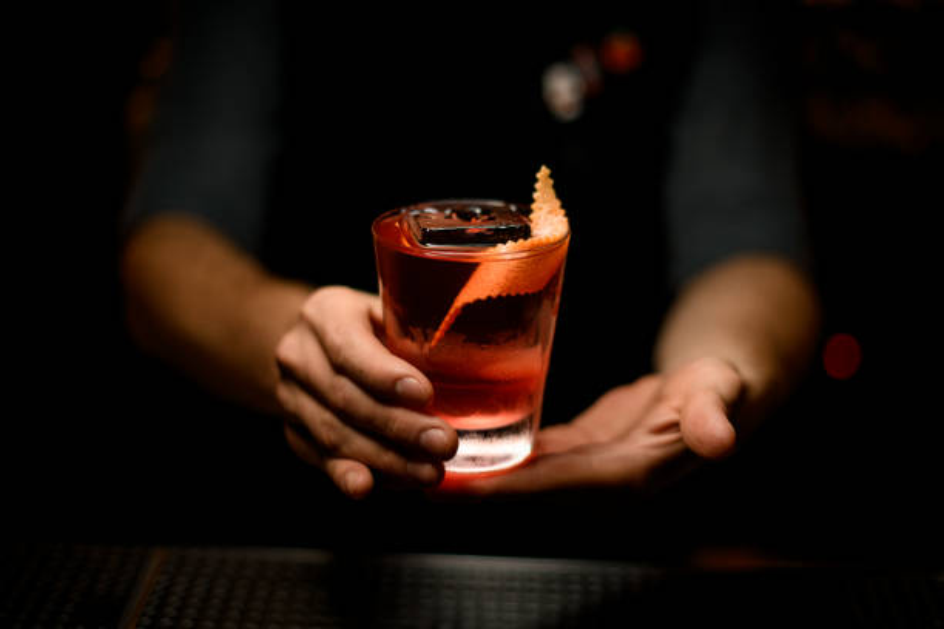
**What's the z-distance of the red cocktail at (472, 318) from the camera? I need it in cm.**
Approximately 37.5 centimetres.

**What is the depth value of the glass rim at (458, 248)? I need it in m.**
Approximately 0.362 metres.

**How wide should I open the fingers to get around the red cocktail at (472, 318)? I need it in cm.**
Approximately 7.4 centimetres.

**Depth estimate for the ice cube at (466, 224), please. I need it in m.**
Approximately 0.370 metres.

